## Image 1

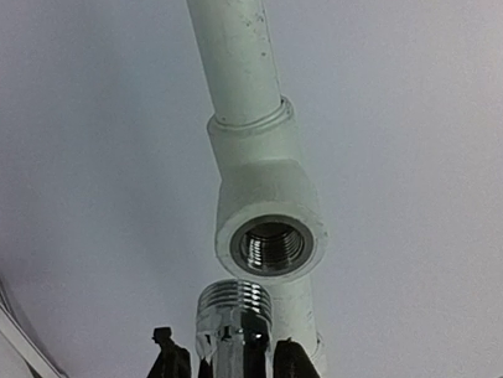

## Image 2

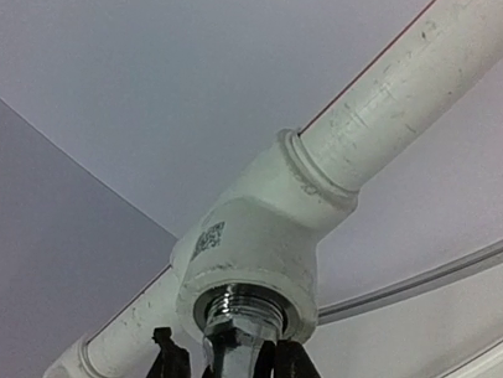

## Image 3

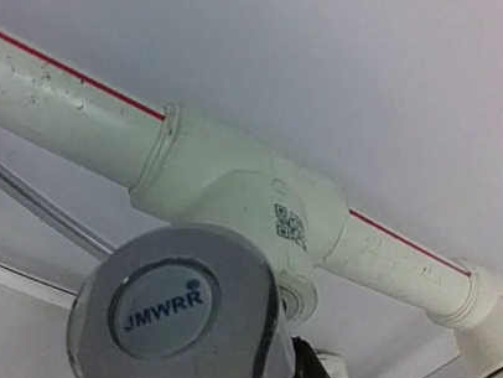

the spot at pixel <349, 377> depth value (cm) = 70
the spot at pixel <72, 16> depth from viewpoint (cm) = 44
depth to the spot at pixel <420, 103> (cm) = 45
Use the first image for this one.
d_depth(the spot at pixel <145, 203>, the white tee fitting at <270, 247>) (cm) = 38
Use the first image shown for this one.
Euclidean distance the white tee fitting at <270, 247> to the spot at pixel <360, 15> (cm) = 42
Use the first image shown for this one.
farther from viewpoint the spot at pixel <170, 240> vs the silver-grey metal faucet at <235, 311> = spot at pixel <170, 240>
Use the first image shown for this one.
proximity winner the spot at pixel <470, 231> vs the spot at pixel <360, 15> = spot at pixel <360, 15>
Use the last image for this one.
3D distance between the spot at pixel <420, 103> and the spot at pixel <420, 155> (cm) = 6
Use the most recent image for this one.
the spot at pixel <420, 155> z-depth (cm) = 48
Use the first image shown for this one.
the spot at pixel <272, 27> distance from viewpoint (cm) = 48
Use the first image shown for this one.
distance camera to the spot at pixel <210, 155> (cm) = 52
